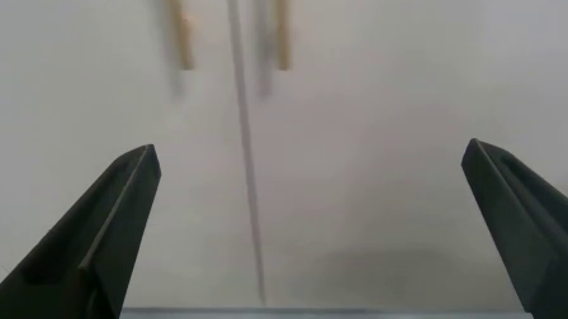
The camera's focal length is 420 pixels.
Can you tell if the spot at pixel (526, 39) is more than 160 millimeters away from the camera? yes
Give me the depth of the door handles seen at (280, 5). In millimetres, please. 306 millimeters
